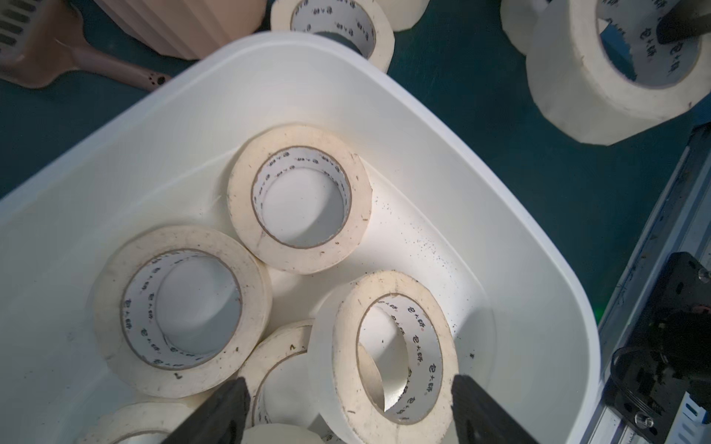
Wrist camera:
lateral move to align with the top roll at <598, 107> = 16.0 centimetres to the right
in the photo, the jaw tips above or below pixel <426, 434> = above
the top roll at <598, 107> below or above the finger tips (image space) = above
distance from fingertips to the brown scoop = 33.3 centimetres
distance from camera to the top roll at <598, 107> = 16.1 centimetres
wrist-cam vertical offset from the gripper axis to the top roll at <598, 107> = 8.3 centimetres up
